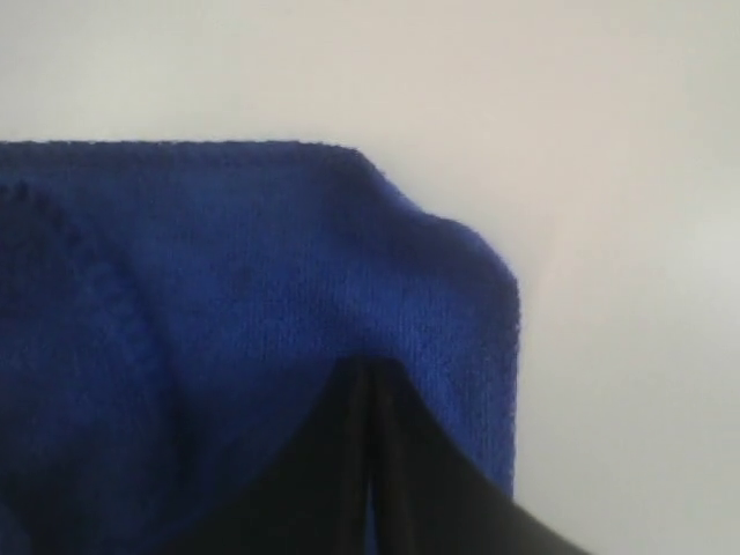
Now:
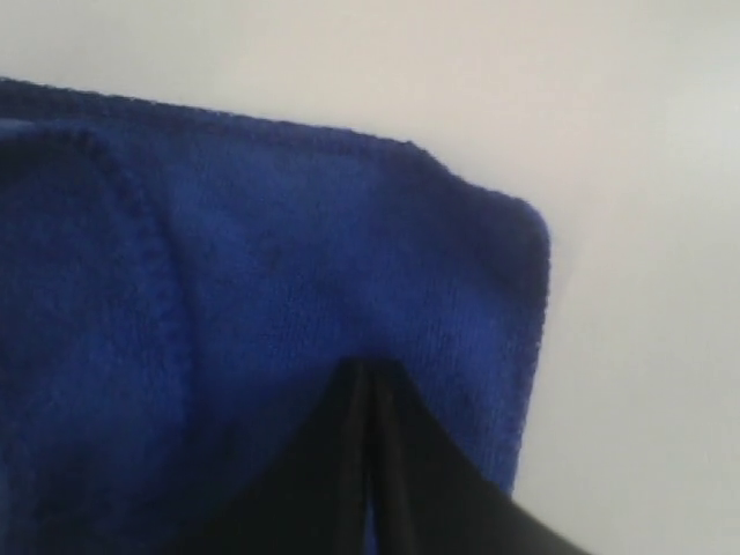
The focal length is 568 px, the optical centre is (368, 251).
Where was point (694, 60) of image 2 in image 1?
out of view
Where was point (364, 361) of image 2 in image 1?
on the gripper
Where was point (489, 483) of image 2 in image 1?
on the gripper
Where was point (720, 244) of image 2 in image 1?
out of view
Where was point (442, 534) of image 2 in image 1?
on the gripper
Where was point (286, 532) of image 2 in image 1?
on the gripper
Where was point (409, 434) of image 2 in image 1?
on the gripper
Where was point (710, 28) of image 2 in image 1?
out of view
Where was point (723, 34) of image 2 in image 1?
out of view
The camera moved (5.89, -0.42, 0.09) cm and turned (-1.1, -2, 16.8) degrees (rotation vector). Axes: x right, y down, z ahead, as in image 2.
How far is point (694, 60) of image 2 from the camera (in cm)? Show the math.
Match in image 1: out of view, so can't triangulate
Depth ≈ 12.8 cm
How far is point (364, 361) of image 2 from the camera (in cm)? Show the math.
Match in image 1: it moves with the camera, so can't triangulate
Depth ≈ 11.6 cm
